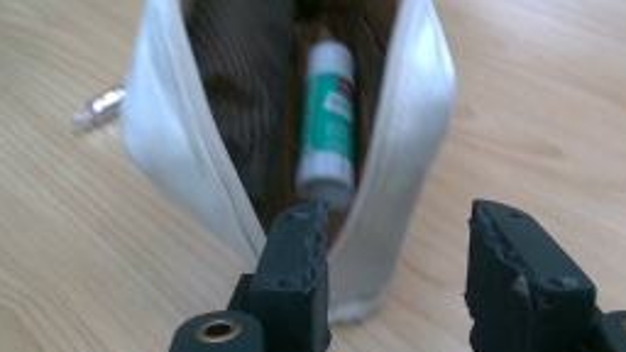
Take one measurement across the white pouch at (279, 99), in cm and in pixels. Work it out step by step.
Real span: about 8.3 cm
Endpoints: (133, 66), (443, 136)
Apparent span = sqrt((443 - 133)^2 + (136 - 66)^2) = 318 px
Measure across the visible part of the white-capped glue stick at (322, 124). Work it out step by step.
Real span: about 2.2 cm
Endpoints: (304, 124), (353, 124)
Apparent span = 353 - 304 = 49 px
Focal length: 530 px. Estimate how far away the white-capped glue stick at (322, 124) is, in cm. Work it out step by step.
Distance from the camera = focal length * real span / apparent span = 530 * 2.2 / 49 = 23.8 cm
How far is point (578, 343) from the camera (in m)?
0.075
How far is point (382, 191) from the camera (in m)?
0.146
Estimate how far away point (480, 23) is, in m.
0.328
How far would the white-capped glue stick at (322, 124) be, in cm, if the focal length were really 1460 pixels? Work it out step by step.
Distance from the camera = focal length * real span / apparent span = 1460 * 2.2 / 49 = 65.6 cm
